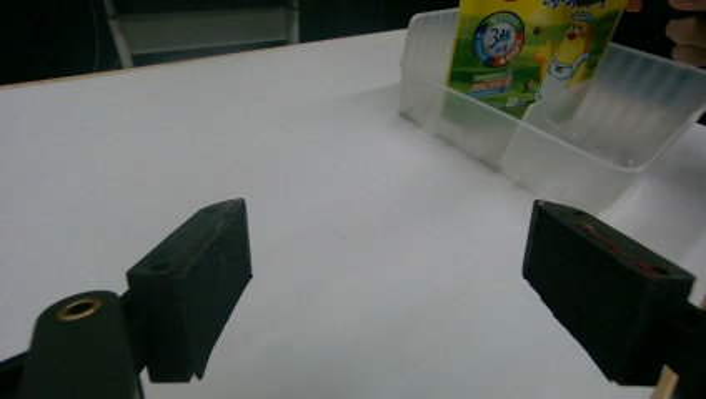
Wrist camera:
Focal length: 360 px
Estimate depth: the bin at (581, 125). Measure in cm.
36 centimeters.

Which object lies further away from the lens, pixel (613, 187) or the pouch at (525, 50)?
The pouch at (525, 50).

Looking at this photo, is pixel (392, 285) or pixel (230, 102) farther from where the picture was taken?
Pixel (230, 102).

